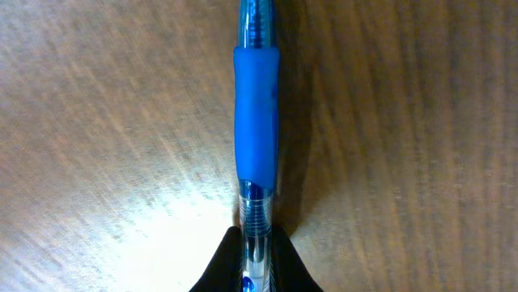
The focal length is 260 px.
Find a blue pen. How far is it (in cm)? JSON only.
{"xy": [256, 51], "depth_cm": 6.3}
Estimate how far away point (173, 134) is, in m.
0.084
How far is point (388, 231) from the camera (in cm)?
9.4
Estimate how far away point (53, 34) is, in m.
0.073
